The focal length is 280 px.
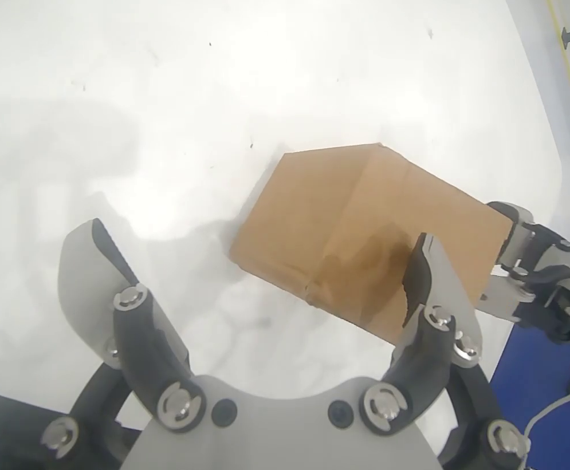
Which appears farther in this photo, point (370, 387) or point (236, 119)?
point (236, 119)

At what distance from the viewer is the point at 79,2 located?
0.123m

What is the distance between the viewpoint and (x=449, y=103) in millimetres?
290

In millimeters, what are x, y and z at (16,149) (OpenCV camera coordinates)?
(-128, -40, 121)

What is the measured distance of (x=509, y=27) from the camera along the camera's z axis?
33.7cm

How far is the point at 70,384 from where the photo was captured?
149mm

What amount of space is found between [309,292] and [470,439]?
6.7 cm

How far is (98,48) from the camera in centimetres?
13.1

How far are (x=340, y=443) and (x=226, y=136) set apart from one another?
6.51 inches

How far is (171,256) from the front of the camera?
167mm

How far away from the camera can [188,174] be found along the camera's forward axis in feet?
0.542

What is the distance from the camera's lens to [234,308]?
194 millimetres

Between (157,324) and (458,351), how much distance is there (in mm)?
89

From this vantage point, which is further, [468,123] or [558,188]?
[558,188]

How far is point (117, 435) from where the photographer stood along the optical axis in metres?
0.074

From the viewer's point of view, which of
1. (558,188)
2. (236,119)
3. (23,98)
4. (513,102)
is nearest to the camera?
(23,98)

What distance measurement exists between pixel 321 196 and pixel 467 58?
1.036 feet

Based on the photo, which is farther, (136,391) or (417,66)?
(417,66)

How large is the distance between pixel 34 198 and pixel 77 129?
1.59 inches

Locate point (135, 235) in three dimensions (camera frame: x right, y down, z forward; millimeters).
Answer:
(-86, 0, 155)

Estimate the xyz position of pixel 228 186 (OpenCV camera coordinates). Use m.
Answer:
(-0.037, -0.032, 0.179)

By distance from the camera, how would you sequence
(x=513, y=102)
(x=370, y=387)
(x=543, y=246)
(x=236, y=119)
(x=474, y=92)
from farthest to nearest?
(x=513, y=102) → (x=474, y=92) → (x=543, y=246) → (x=236, y=119) → (x=370, y=387)

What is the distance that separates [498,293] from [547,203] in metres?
0.504
